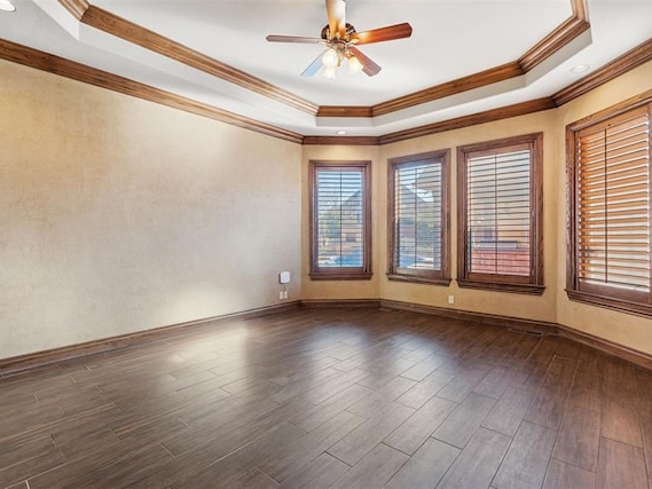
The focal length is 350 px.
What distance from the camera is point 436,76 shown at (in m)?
4.24

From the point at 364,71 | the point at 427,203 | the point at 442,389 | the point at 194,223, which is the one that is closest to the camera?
the point at 442,389

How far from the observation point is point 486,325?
4.78m

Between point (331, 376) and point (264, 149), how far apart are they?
142 inches

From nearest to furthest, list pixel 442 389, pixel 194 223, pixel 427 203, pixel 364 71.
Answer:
pixel 442 389
pixel 364 71
pixel 194 223
pixel 427 203

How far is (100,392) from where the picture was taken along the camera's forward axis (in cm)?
274

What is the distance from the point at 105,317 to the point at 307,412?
258cm

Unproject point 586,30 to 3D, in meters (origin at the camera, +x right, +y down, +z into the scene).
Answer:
(2.30, -1.90, 3.07)

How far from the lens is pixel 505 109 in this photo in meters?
4.63

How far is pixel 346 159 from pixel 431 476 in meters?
4.87

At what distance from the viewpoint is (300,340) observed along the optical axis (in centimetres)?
409

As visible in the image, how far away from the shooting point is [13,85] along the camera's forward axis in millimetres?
3090

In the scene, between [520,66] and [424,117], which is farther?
[424,117]

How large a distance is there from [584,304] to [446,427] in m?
2.79

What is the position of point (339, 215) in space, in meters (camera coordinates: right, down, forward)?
(0.23, -0.49, 5.89)

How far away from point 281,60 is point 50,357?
379 cm

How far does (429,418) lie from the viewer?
2359mm

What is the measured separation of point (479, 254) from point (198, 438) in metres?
4.23

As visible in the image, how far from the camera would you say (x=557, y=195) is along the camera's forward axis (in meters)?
4.32

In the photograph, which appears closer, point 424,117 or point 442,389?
point 442,389

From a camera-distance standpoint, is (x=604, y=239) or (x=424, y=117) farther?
(x=424, y=117)

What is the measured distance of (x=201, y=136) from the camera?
14.8 feet

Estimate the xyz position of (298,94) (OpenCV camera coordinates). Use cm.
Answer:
(-38, -205, 473)
